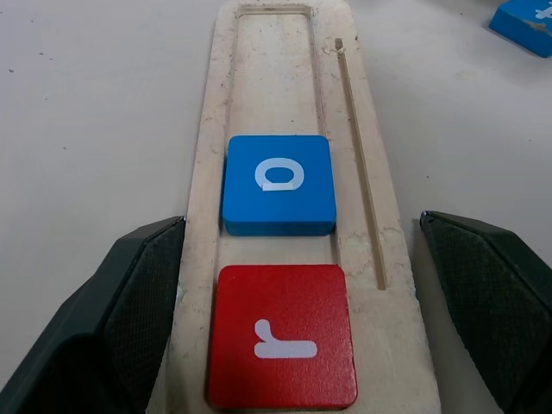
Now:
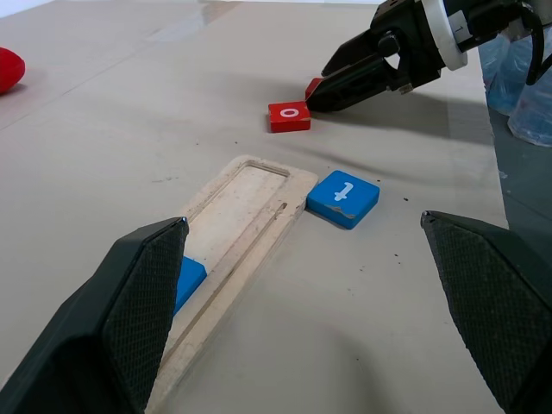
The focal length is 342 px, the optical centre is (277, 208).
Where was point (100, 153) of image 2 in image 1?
out of view
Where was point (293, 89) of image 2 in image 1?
out of view
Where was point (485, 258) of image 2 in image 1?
on the gripper
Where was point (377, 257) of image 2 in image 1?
out of view
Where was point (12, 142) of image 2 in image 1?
out of view
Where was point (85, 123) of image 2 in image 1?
out of view
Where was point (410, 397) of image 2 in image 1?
out of view
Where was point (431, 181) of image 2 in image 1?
out of view
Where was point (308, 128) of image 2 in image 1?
out of view
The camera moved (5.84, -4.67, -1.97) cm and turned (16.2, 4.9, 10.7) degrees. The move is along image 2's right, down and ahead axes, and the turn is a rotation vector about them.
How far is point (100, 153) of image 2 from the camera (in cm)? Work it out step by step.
Match in image 1: out of view, so can't triangulate
Estimated depth ~ 24.8 cm
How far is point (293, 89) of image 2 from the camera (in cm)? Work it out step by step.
Match in image 1: out of view, so can't triangulate
Estimated depth ~ 30.9 cm
